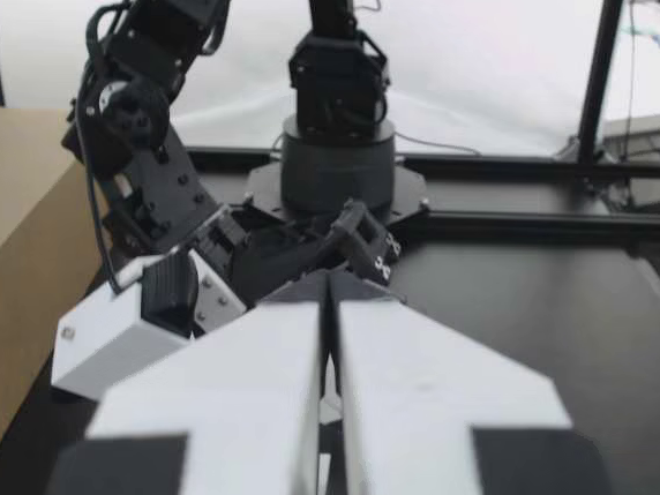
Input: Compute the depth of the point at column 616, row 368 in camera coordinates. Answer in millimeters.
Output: The camera is 577 mm from the point at column 616, row 368.
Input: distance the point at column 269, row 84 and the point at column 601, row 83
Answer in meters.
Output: Best guess: 0.446 m.
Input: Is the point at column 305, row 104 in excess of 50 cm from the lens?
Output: Yes
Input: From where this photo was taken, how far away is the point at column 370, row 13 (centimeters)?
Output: 97.5 cm, roughly.
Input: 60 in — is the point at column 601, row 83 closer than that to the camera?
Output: Yes
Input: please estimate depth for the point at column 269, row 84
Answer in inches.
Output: Estimated at 41.2 in.
